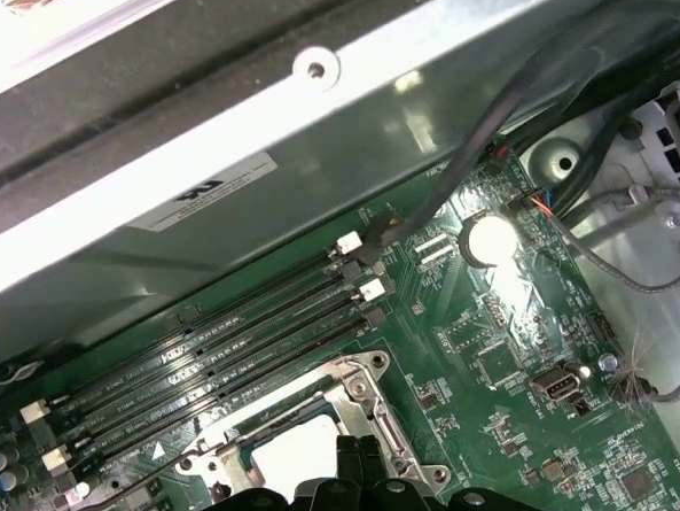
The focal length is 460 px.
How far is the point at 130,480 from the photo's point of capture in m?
0.190

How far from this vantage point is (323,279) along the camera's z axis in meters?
0.192

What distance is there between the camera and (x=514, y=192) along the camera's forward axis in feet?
0.647

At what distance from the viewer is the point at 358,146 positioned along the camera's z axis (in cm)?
11.8

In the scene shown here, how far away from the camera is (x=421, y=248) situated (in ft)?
0.643

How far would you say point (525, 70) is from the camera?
0.102 meters

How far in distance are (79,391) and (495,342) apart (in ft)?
0.588

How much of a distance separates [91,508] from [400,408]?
13.9 centimetres

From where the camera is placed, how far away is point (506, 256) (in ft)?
0.625

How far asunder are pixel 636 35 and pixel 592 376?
0.444 feet

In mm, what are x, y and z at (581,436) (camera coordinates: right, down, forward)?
(104, 78, 191)

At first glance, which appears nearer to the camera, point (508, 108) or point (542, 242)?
point (508, 108)

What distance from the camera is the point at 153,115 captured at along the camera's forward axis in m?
0.049

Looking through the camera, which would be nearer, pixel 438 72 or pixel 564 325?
pixel 438 72

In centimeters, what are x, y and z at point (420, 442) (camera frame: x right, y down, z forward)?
(3.4, 8.0, 19.1)

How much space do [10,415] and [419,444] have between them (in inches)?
6.95

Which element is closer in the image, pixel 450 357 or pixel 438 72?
pixel 438 72

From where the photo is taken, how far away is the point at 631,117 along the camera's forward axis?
0.690 ft

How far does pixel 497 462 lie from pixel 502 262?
85mm

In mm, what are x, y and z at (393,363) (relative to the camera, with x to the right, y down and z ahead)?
(23, 46, 193)

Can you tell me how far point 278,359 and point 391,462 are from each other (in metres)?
0.063
